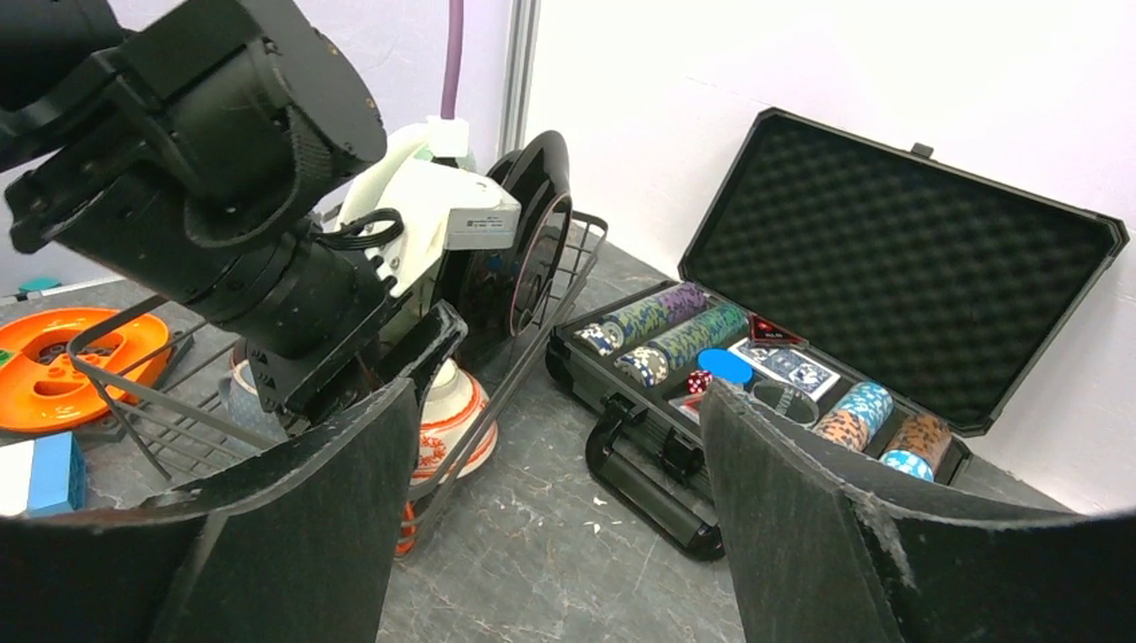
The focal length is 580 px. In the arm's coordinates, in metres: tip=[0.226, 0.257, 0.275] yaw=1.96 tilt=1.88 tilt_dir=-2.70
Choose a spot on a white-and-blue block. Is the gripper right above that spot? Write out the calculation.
White-and-blue block: at (40, 462)
Where the gripper would land: below the image
Error right in the image ~ -0.304 m
Error up in the image ~ 0.145 m
Image right, in the arm's axes = (cos(yaw), sin(yaw)) = (cos(1.96), sin(1.96)) = (-0.379, 0.925)
Image up, in the arm's axes = (-sin(yaw), cos(yaw)) = (-0.925, -0.379)
Move = error right * image right + error up * image up = -0.304 * (-0.379, 0.925) + 0.145 * (-0.925, -0.379) = (-0.019, -0.336) m
Goal = tip + move = (0.226, 0.257) + (-0.019, -0.336) = (0.207, -0.079) m
Distance to move = sqrt((-0.019)**2 + (-0.336)**2) = 0.337 m
Lined up (within 0.02 m)? 0.337 >= 0.02, so no
